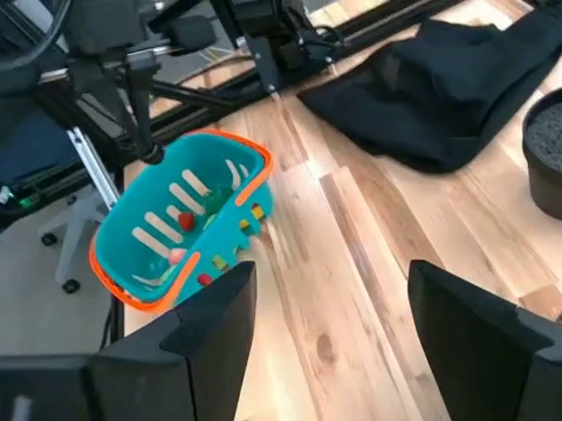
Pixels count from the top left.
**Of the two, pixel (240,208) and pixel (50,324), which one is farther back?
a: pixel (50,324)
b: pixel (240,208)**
a

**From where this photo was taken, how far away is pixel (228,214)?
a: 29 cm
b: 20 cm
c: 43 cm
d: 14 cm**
c

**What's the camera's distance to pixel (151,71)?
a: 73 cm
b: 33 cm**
b

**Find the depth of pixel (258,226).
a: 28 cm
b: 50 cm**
b

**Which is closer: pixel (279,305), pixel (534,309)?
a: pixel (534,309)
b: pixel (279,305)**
a

